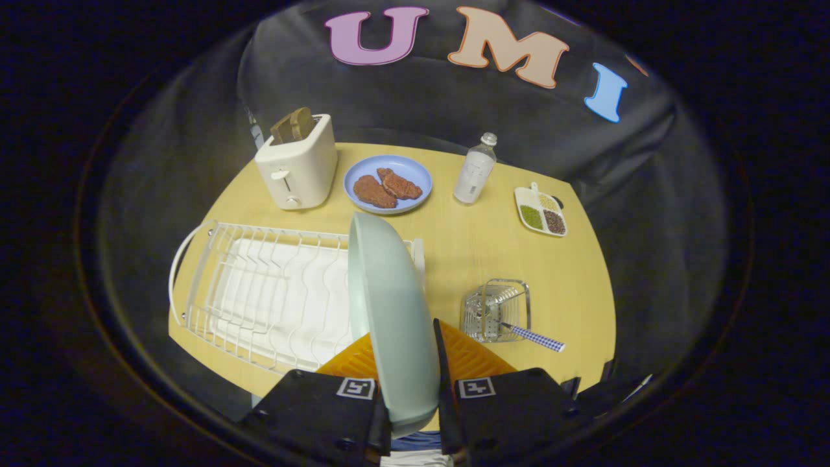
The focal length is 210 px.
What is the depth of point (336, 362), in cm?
8.5
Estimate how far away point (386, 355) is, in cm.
6.9
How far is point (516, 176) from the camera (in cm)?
58.3
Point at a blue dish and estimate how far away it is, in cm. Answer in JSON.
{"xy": [389, 163], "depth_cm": 52.7}
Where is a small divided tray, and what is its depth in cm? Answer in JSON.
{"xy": [541, 211], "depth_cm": 49.3}
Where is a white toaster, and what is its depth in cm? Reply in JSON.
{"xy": [298, 168], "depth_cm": 32.8}
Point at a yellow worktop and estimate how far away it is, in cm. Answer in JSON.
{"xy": [552, 272], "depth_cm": 41.5}
